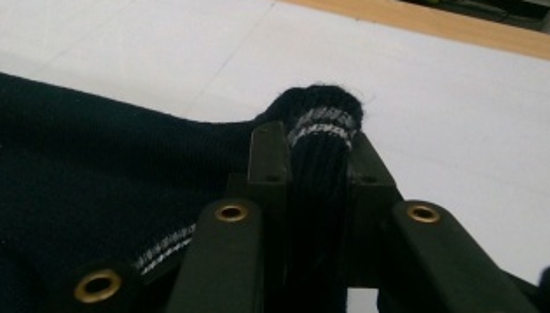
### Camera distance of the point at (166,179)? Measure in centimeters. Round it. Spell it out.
Nineteen centimetres

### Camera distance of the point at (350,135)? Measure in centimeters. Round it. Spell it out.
Ten centimetres

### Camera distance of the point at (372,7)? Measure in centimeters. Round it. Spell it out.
Forty centimetres

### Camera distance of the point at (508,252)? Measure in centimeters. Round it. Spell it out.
Twenty centimetres

